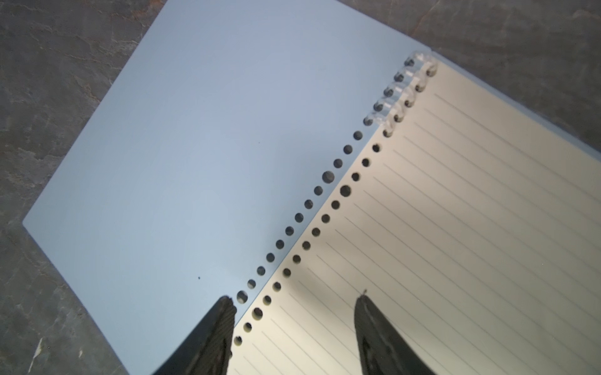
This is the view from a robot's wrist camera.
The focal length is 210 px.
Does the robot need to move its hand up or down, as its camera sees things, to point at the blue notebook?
up
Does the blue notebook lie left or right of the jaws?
left
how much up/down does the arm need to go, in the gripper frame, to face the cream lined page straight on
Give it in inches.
0.7 up
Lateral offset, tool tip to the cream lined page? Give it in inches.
3.6 right
